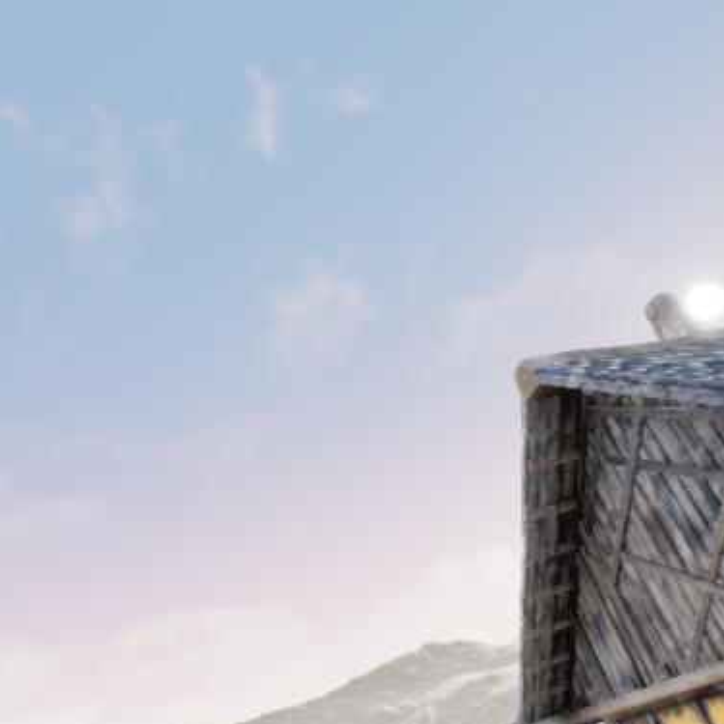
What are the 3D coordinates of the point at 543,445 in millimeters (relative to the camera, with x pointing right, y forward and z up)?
(1802, 5944, -863)

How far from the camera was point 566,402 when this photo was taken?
234 inches

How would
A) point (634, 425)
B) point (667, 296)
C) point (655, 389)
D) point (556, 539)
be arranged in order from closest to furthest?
point (655, 389), point (634, 425), point (556, 539), point (667, 296)

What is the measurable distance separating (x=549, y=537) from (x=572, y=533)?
0.97 ft

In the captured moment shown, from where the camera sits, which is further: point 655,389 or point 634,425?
point 634,425

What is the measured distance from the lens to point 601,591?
19.8ft

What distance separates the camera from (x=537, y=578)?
6270 millimetres

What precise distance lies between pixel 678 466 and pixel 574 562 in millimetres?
2028

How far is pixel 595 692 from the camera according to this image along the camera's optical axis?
6230 millimetres

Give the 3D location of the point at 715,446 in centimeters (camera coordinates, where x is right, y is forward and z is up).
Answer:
(272, 454, -68)

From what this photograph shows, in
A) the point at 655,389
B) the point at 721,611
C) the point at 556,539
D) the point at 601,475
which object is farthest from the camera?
the point at 556,539

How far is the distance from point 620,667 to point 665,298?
8147 millimetres

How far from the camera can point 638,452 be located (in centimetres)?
533

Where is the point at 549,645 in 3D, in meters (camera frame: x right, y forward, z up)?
(2.12, 6.53, -3.24)

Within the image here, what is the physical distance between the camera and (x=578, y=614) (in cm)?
648

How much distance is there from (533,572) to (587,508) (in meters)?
0.90

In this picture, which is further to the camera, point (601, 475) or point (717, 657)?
point (601, 475)

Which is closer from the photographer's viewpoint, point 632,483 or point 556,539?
point 632,483

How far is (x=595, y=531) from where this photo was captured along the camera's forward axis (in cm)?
604

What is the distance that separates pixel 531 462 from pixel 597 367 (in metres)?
1.27

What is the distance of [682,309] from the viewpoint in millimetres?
11663

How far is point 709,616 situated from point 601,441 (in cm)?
179

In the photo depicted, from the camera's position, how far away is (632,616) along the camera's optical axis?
5.62 metres
